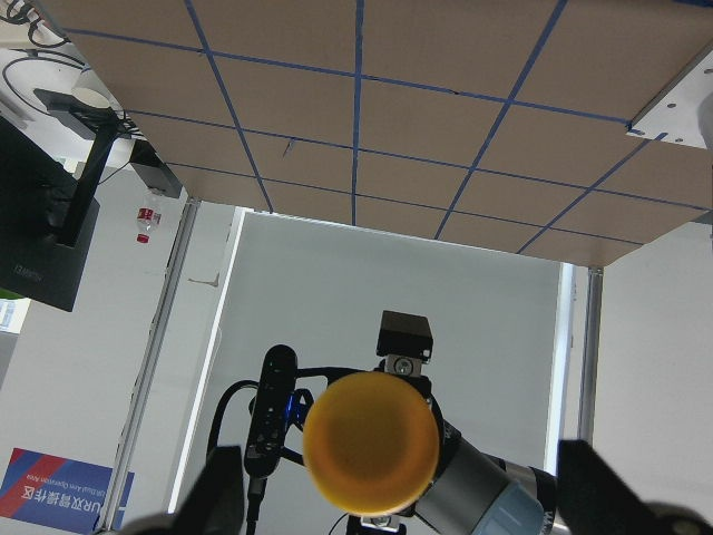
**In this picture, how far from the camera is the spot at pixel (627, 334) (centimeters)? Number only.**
239.9

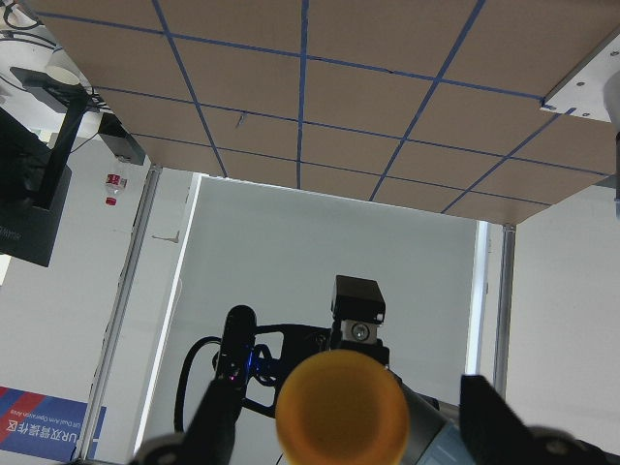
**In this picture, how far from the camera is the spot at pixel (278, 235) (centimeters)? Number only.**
249.1

